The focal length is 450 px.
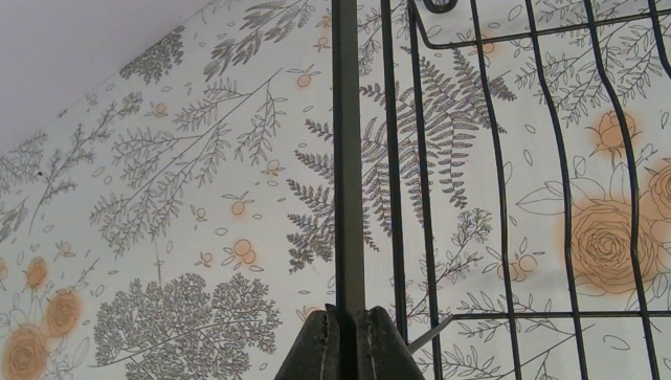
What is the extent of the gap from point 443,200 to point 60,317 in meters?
0.264

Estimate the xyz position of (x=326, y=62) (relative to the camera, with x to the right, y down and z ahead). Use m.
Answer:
(-0.006, -0.079, 0.277)

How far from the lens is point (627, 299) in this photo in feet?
0.681

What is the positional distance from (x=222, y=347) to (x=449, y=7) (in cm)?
23.7

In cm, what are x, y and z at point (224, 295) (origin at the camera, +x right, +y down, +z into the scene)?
(-6.6, 6.2, 27.2)

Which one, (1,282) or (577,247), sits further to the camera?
(1,282)

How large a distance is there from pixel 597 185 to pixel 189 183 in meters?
0.234

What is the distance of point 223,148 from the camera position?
0.950ft

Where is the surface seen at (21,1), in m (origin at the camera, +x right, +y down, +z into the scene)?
(-0.179, -0.107, 0.252)

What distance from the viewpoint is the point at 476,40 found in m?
0.249

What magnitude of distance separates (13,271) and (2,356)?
57mm

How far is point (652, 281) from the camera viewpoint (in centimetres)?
20.6

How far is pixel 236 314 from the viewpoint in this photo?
26.8 centimetres

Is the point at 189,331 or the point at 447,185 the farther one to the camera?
the point at 189,331

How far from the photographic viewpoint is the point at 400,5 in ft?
0.877

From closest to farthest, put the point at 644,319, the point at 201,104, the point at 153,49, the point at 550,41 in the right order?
the point at 644,319 → the point at 550,41 → the point at 201,104 → the point at 153,49

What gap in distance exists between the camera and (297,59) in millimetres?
284

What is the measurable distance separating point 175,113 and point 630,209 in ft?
0.897

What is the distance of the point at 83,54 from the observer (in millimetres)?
304

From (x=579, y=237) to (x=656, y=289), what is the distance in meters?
0.038

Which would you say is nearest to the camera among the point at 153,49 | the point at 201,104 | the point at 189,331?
the point at 189,331

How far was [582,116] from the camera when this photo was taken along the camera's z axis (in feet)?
0.742

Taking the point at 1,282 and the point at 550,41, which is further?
the point at 1,282
